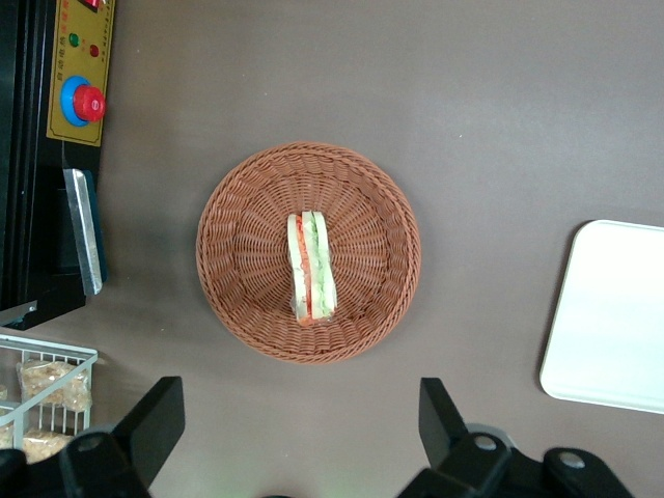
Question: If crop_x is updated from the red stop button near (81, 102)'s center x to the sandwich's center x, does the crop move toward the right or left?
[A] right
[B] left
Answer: A

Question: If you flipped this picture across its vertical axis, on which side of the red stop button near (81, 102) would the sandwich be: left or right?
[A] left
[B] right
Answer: A

